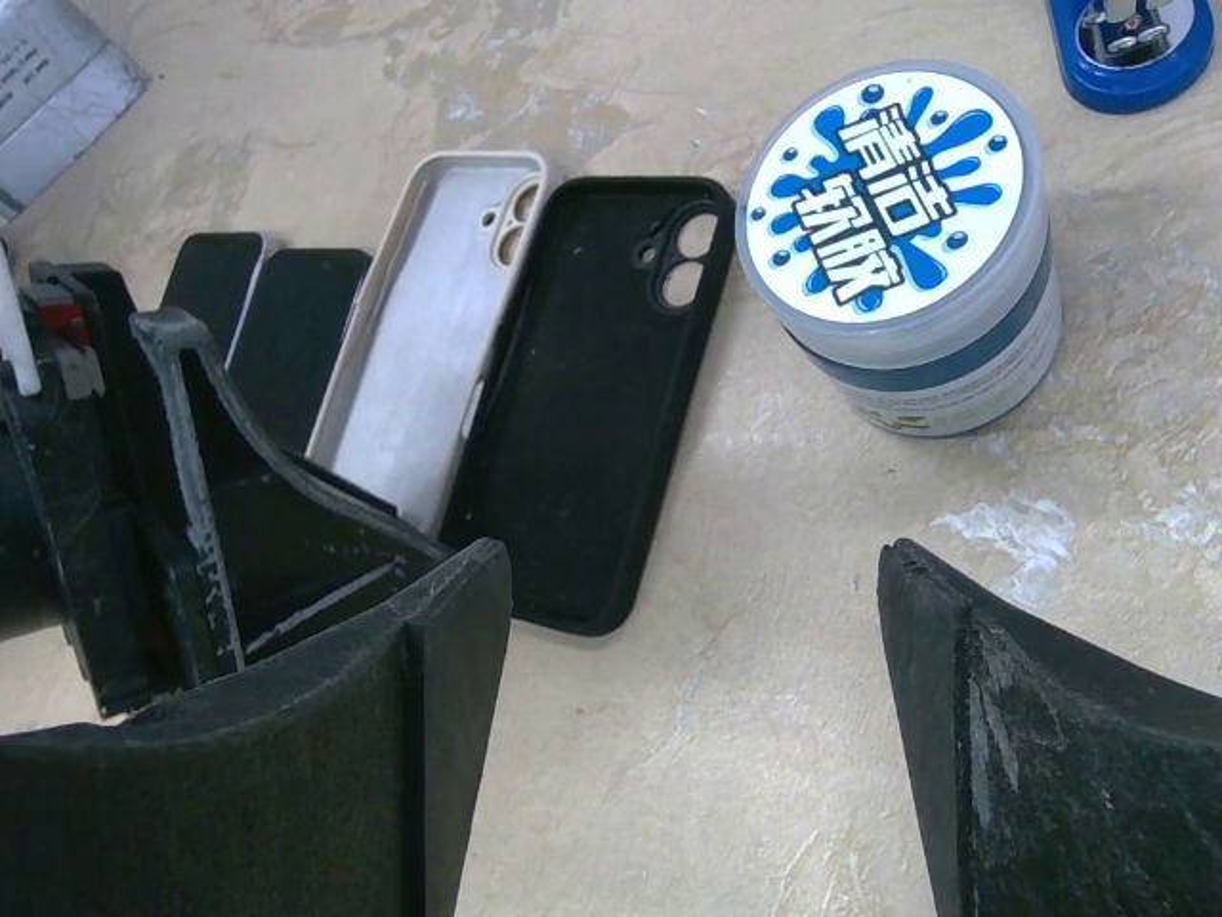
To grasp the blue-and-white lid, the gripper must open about 5.7cm.
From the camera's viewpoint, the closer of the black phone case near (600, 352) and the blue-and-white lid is the blue-and-white lid.
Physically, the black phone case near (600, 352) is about 15.4cm in length.
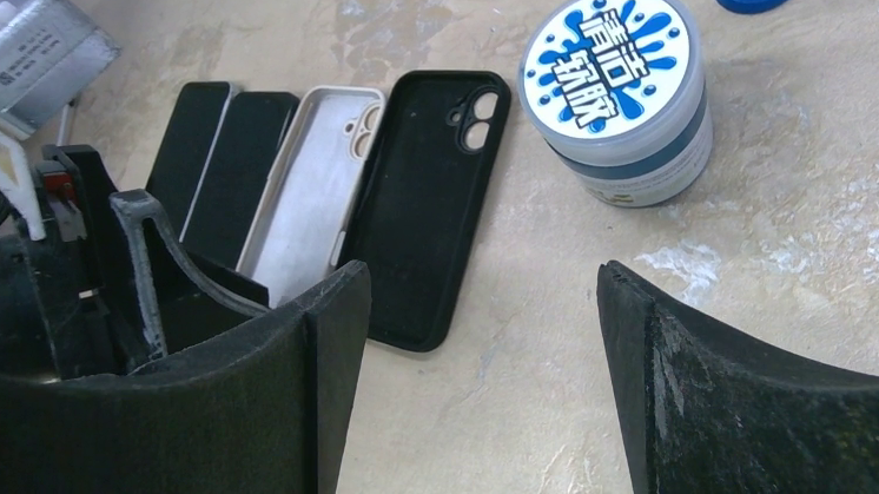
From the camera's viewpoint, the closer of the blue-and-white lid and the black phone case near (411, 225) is the blue-and-white lid.
